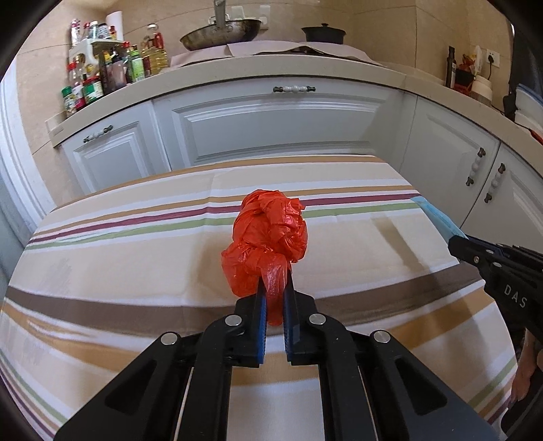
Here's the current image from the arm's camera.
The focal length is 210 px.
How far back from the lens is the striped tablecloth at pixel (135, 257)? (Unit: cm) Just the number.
18.3
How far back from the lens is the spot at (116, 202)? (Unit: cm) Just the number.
25.9
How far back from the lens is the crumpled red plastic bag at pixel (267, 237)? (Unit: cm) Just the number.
12.0
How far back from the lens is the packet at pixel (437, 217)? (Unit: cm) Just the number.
14.9
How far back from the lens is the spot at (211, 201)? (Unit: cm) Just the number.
24.4
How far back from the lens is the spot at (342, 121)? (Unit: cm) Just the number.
57.8
